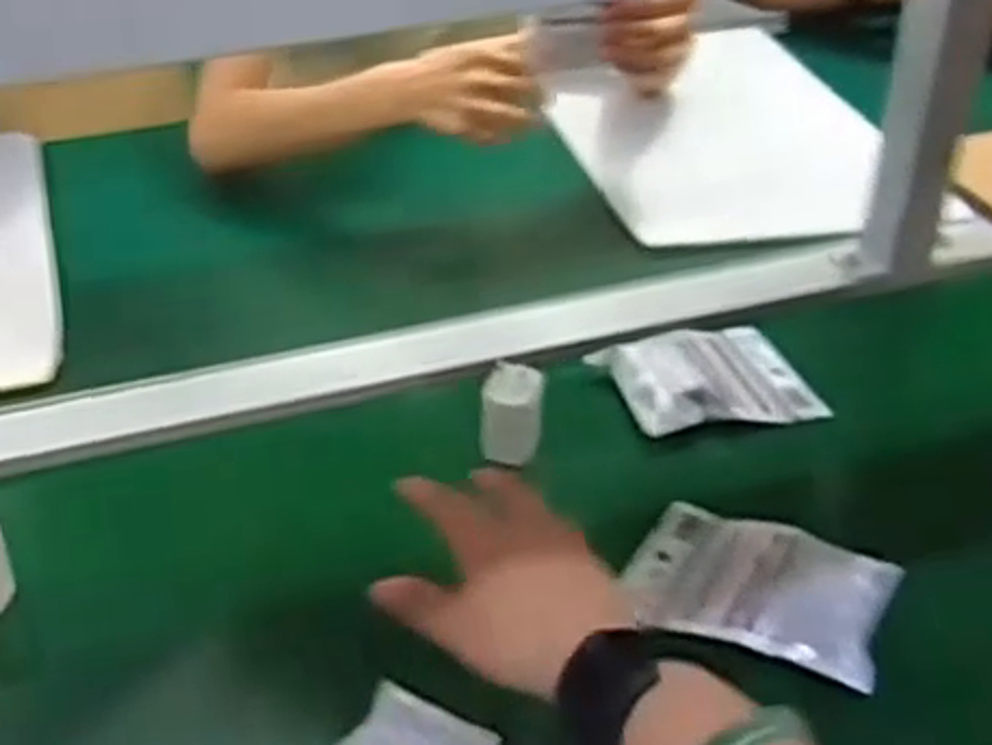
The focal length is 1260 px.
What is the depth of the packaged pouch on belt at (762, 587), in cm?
67.8
